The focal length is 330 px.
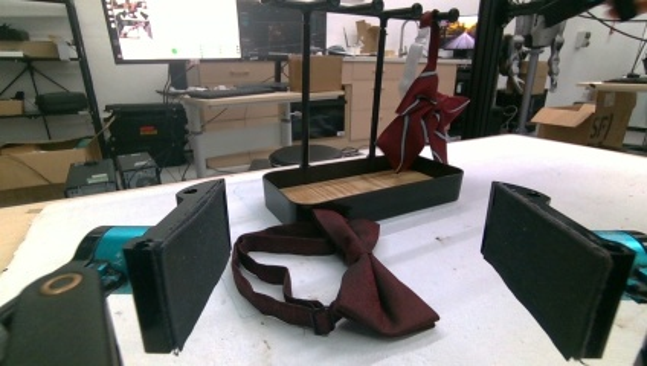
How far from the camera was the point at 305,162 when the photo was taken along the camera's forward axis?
14.51 inches

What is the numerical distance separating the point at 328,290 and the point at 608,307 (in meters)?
0.166

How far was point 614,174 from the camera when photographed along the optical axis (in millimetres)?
441

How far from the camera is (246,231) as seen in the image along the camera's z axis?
0.288 metres

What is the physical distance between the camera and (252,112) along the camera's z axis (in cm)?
253.3

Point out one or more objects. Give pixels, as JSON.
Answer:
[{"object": "stand", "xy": [359, 9]}]

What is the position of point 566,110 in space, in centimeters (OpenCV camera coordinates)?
(149.8, -44.7, 202.4)

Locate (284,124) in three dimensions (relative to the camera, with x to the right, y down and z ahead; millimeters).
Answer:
(-249, -373, 2104)

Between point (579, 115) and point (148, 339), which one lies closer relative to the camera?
point (148, 339)

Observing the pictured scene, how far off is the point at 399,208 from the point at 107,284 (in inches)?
10.70

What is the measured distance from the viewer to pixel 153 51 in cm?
146.4

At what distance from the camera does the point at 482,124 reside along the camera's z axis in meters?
1.607

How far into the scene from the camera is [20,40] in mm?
2207

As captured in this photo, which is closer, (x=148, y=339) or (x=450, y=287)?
(x=148, y=339)

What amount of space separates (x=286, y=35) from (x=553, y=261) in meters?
2.030

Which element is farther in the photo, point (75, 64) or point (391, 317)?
point (75, 64)

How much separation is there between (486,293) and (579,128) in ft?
7.447

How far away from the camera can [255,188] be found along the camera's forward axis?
38.6 cm
